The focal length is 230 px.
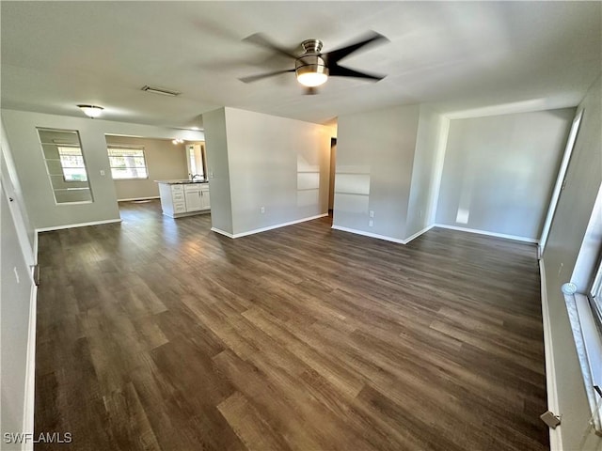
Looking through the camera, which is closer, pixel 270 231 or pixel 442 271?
pixel 442 271

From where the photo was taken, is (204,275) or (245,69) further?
(204,275)

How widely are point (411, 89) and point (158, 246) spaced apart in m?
4.72

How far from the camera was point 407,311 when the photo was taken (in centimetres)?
238

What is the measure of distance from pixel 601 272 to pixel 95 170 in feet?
26.3

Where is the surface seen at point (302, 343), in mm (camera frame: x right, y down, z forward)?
(12, 996, 1953)

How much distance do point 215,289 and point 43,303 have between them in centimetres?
172

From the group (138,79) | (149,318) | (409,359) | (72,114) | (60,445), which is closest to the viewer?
(60,445)

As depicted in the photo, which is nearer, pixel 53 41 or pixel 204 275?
pixel 53 41

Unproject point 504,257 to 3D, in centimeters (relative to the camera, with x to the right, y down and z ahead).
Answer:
(336, 54, 383)

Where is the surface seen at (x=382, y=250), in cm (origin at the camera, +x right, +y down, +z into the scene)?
(143, 44, 406)

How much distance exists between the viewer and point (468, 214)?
5223 mm

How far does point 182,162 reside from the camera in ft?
31.8

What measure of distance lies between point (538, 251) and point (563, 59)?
3302mm

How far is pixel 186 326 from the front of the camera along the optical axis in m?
2.13

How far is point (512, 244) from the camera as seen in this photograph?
446 cm

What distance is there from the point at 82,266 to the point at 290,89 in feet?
12.7

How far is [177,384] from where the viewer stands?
61.9 inches

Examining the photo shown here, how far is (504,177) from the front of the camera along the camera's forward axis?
4.68 meters

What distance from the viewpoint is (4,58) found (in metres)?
2.22

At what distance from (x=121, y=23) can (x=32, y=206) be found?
17.6 ft

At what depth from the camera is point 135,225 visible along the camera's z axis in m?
5.63

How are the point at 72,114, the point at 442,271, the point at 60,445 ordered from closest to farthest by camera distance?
the point at 60,445 → the point at 442,271 → the point at 72,114
